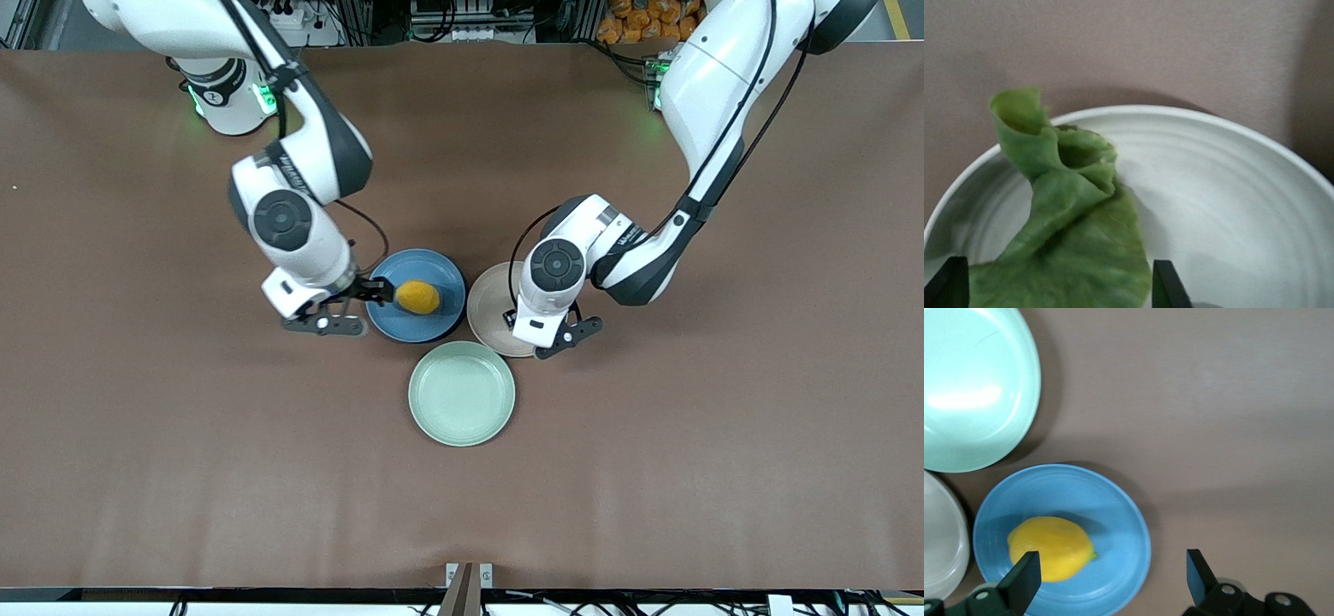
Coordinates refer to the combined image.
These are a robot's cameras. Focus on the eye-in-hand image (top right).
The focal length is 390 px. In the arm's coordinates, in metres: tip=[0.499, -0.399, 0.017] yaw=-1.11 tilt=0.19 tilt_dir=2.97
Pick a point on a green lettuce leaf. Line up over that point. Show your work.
Green lettuce leaf: pixel (1063, 245)
Spot straight below the gripper: (1063, 274)
Gap right in the image ≈ 0.000 m
Gap up in the image ≈ 0.017 m
Image right, in the arm's axes = (cos(yaw), sin(yaw)) = (cos(-1.11), sin(-1.11)) = (0.445, -0.896)
Image up, in the arm's axes = (-sin(yaw), cos(yaw)) = (0.896, 0.445)
Move = gap right · image right + gap up · image up = 0.000 · (0.445, -0.896) + 0.017 · (0.896, 0.445) = (0.015, 0.008) m
Target = tip + move = (0.499, -0.399) + (0.015, 0.008) = (0.514, -0.391) m
Length of the move = √(0.015² + 0.008²) = 0.017 m
Lined up already (within 0.02 m)? 0.017 < 0.02, so yes
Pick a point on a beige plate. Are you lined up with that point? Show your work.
Beige plate: pixel (1240, 214)
Spot straight below the gripper: (1063, 274)
Gap right in the image ≈ 0.075 m
Gap up in the image ≈ 0.029 m
Image right, in the arm's axes = (cos(yaw), sin(yaw)) = (cos(-1.11), sin(-1.11)) = (0.445, -0.896)
Image up, in the arm's axes = (-sin(yaw), cos(yaw)) = (0.896, 0.445)
Move = gap right · image right + gap up · image up = 0.075 · (0.445, -0.896) + 0.029 · (0.896, 0.445) = (0.059, -0.054) m
Target = tip + move = (0.499, -0.399) + (0.059, -0.054) = (0.558, -0.453) m
Length of the move = √(0.059² + (-0.054)²) = 0.080 m
Lined up (within 0.02 m)? 0.080 ≥ 0.02, so no
